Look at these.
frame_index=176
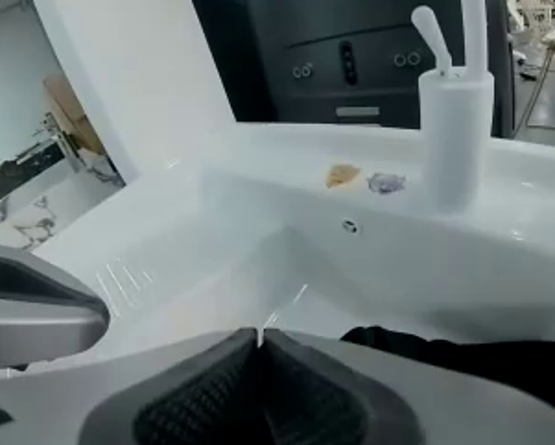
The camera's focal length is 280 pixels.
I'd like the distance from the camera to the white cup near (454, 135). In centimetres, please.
around 18.2 cm
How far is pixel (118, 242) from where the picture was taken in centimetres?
around 40.0 cm
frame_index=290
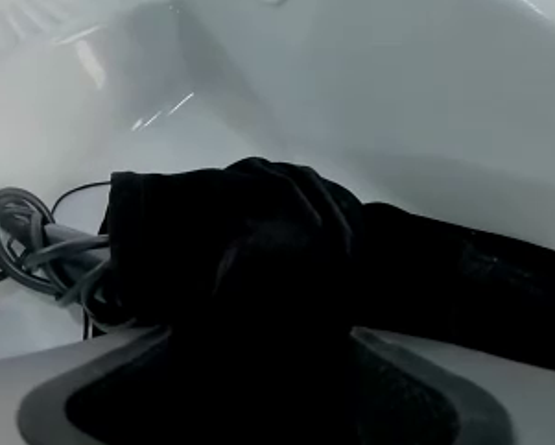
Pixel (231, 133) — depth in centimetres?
around 21.9 cm
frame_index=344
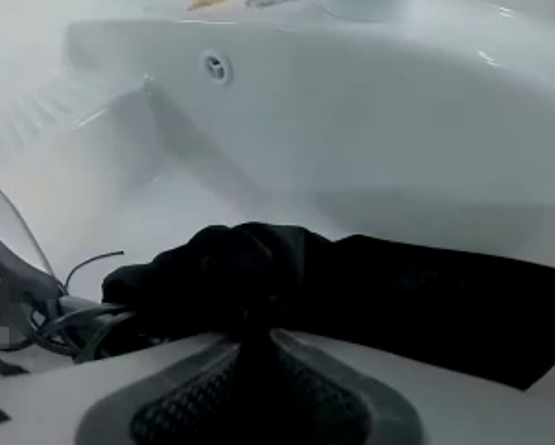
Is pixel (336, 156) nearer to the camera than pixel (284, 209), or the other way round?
pixel (336, 156)
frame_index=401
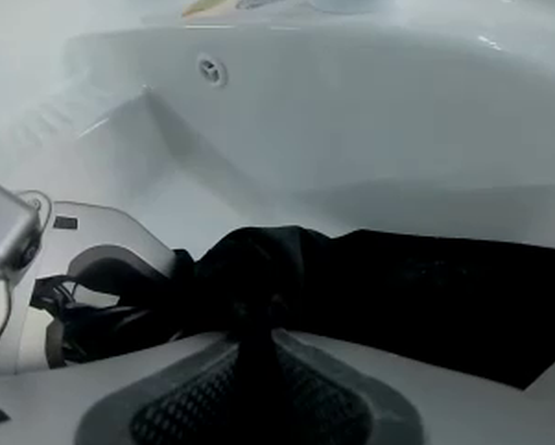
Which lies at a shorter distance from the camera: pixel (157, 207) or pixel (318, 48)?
pixel (318, 48)
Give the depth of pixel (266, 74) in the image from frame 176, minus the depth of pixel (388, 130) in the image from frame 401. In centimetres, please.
50.7 cm
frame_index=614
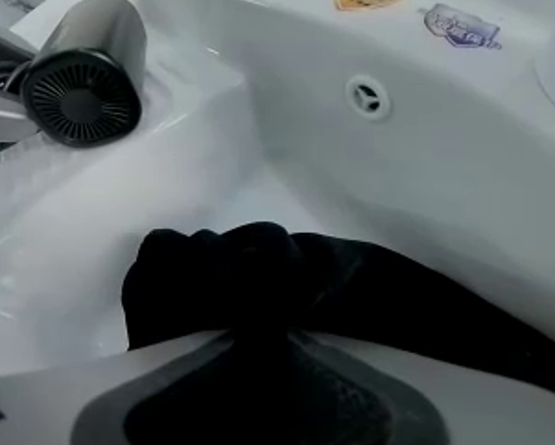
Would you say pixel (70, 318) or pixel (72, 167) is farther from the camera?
pixel (70, 318)
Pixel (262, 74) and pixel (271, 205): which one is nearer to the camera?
pixel (262, 74)
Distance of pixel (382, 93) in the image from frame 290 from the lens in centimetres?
around 13.8 cm
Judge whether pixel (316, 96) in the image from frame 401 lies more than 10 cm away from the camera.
yep
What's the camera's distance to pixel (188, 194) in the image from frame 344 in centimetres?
around 25.3 cm
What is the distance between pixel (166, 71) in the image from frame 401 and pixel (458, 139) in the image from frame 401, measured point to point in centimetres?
around 21.3 cm
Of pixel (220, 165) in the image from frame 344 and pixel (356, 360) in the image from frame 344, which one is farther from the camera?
pixel (220, 165) in the image from frame 344
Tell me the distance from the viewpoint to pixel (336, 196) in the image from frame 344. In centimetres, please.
around 18.7 cm
